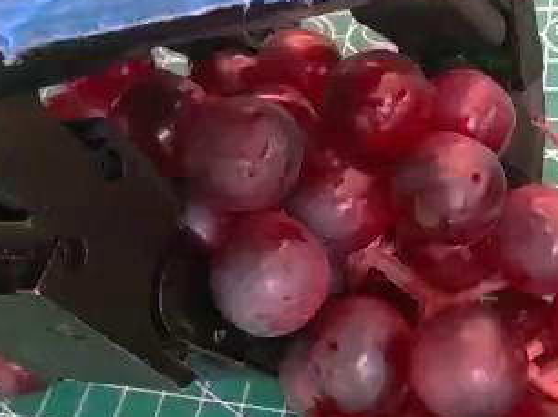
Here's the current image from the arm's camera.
> How distant is the spot at pixel <126, 281> from the spot at pixel <460, 254> (m)?
0.046 m.
> need distance the spot at pixel <453, 193> to the spot at pixel <352, 266>
Use m.
0.020 m.
> Give me the range from the camera to the spot at pixel <460, 254>. Use m.
0.104 m.
> what is distance between the spot at pixel <363, 337> and the spot at pixel <247, 392>
Use m.
0.063 m.
> Give me the range from the camera to the spot at pixel <247, 392>. Use m.
0.161 m.
